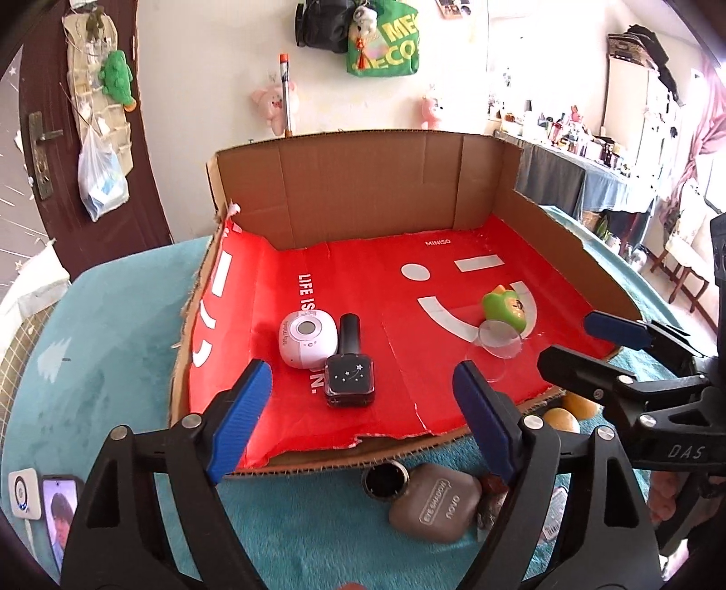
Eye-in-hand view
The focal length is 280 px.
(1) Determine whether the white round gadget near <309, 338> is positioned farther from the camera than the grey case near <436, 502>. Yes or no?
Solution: yes
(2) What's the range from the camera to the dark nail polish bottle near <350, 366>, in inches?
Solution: 7.5 inches
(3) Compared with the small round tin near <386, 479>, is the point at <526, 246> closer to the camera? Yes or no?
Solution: no
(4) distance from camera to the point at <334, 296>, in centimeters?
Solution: 27.5 centimeters
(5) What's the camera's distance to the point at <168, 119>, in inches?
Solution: 35.1 inches
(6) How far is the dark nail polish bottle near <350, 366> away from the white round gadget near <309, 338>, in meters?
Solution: 0.038 meters
